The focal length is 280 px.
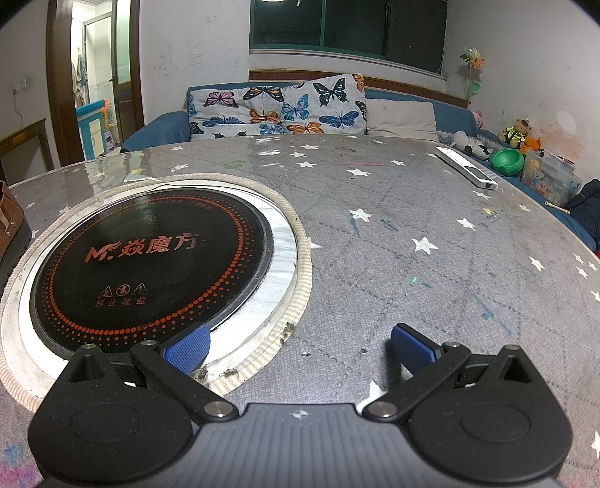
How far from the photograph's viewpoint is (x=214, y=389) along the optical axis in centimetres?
12.3

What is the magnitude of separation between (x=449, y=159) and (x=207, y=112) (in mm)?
1521

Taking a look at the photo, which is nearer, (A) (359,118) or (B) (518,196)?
(B) (518,196)

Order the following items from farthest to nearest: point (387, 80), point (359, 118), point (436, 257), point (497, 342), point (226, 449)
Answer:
point (387, 80) > point (359, 118) > point (436, 257) > point (497, 342) > point (226, 449)

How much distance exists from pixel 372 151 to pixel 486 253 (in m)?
0.292

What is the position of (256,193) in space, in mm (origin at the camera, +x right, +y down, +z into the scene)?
(-48, -74, 302)

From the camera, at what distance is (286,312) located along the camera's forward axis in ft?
0.553

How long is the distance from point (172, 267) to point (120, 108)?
2.707m

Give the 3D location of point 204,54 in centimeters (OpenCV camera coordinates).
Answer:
(-65.6, -141.0, 144.4)

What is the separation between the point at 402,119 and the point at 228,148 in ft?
5.721

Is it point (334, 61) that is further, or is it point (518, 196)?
point (334, 61)

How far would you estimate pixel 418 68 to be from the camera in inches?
88.97

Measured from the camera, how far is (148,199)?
0.291 metres

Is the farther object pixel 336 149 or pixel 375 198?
pixel 336 149

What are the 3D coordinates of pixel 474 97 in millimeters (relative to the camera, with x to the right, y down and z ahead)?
(1709, -1586, 1962)

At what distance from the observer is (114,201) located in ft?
0.945

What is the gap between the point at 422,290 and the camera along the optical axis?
184mm

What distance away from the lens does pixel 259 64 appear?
2.008 meters

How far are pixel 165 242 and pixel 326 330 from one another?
160mm

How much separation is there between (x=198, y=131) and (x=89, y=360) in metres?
1.684

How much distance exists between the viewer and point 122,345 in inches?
5.51

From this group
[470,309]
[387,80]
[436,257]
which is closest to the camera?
[470,309]

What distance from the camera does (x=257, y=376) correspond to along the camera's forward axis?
0.436 ft
